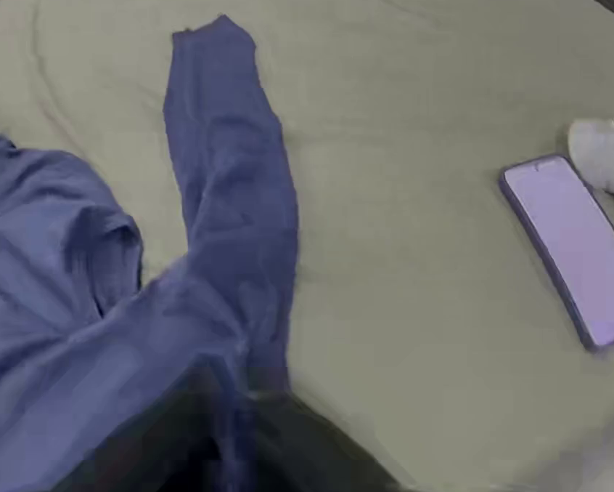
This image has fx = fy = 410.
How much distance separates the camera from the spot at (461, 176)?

It's roughly 33.1 centimetres from the lens.

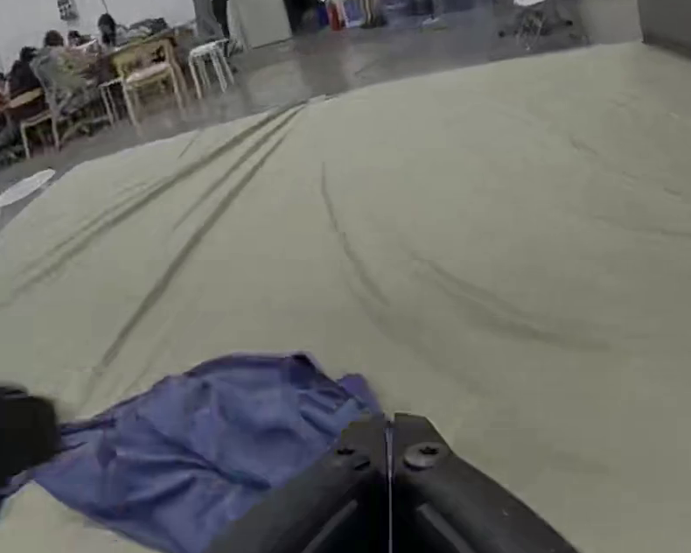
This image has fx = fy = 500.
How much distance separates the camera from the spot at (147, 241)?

It's roughly 89.1 centimetres from the lens.

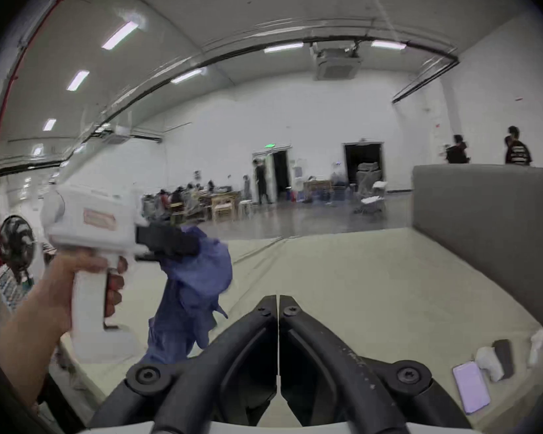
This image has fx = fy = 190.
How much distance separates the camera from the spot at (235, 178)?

It's roughly 802.8 centimetres from the lens.

